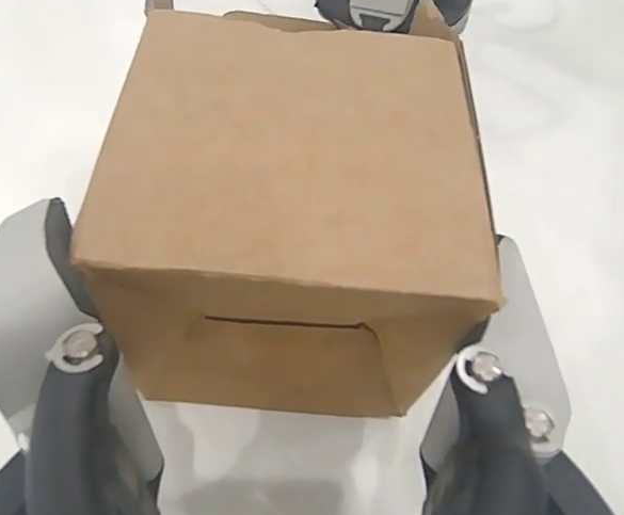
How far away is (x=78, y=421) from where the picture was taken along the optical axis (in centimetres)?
7.4

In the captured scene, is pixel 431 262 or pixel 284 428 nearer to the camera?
pixel 431 262

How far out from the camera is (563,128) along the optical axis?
0.256 metres

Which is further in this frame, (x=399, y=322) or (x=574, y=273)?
(x=574, y=273)

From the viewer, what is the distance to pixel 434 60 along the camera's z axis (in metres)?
0.133

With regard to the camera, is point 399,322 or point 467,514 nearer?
point 467,514

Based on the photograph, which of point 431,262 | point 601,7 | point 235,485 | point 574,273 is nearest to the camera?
point 431,262

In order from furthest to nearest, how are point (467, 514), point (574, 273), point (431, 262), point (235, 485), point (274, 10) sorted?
point (274, 10)
point (574, 273)
point (235, 485)
point (431, 262)
point (467, 514)

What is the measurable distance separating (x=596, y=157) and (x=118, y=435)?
0.251m

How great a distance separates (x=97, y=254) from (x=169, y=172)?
2.4 centimetres

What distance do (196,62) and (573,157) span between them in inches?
7.71

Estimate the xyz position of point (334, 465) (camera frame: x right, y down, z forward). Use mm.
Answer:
(7, 62, 155)

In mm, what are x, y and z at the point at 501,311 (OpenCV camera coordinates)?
(37, 11, 102)

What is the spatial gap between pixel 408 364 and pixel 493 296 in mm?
33

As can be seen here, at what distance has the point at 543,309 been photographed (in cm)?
19.7

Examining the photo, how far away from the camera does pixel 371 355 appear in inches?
4.65

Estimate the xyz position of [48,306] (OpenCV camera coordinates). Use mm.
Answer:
(-46, 9, 87)

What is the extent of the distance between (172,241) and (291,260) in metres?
0.023

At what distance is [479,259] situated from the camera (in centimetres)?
9.8

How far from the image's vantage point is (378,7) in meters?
0.177

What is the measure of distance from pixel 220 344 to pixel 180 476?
0.180 ft

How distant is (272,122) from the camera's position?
0.116 meters

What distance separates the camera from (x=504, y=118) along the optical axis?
0.826 feet
